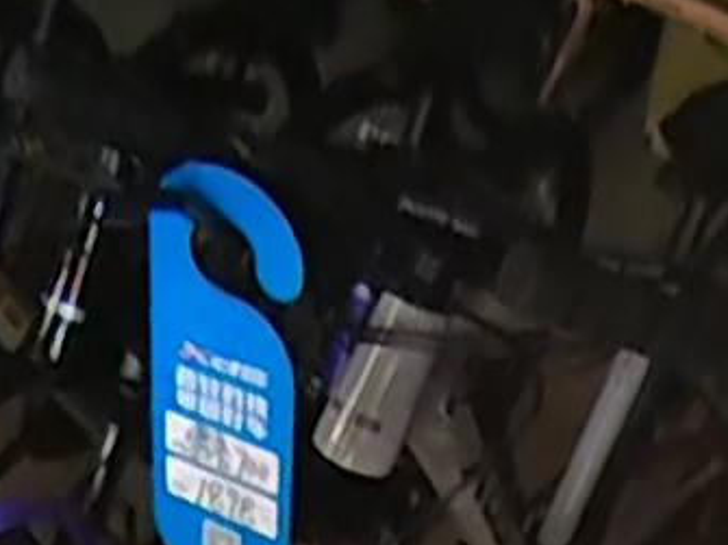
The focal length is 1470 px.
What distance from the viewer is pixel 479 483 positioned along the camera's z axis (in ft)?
3.829

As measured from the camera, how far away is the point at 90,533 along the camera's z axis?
3.796ft

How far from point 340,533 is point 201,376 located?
85.3 cm

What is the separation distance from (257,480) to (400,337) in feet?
0.559

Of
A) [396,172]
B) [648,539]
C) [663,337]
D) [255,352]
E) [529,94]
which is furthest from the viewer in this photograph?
[529,94]

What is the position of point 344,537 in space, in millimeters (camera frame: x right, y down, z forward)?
(-21, 289, 1615)

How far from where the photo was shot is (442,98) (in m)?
2.908

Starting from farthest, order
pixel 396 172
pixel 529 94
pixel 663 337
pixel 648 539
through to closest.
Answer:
pixel 529 94, pixel 648 539, pixel 396 172, pixel 663 337

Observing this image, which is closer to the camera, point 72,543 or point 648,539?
point 72,543

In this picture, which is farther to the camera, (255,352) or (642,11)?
(642,11)

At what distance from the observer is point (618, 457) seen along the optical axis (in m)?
1.476

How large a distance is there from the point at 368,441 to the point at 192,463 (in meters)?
0.182

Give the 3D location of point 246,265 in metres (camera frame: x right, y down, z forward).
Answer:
(-0.059, -0.003, 0.745)

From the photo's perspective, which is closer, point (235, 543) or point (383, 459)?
point (235, 543)

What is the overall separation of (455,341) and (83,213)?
29.5cm

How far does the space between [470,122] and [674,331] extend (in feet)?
7.027

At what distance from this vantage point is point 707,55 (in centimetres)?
286.7

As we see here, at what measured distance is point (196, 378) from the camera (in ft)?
2.622

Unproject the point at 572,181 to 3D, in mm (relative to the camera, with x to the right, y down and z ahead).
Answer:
(276, -121, 1946)

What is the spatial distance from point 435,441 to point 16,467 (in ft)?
2.434

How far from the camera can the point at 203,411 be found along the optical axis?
0.807 metres

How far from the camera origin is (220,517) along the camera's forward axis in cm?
84.0

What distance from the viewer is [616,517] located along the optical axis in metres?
1.518
